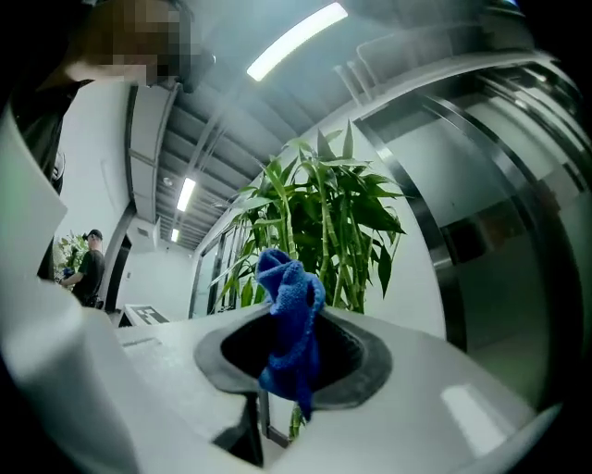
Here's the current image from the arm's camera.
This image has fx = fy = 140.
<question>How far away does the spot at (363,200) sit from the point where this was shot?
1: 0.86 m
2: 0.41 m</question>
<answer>2</answer>
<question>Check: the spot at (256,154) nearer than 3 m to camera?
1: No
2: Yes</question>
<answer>2</answer>
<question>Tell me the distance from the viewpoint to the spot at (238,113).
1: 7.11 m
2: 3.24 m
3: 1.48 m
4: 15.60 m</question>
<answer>3</answer>
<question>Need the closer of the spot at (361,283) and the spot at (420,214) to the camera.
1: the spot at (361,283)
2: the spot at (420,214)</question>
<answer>1</answer>
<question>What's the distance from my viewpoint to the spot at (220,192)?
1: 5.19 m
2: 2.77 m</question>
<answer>2</answer>
